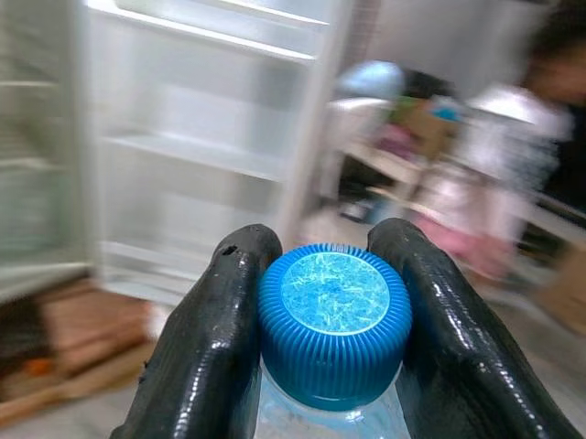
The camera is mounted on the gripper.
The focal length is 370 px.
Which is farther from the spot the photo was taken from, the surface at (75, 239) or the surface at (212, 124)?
The surface at (75, 239)
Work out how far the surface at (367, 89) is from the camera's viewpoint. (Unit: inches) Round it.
36 inches
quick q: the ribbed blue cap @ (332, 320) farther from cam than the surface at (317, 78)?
Nope
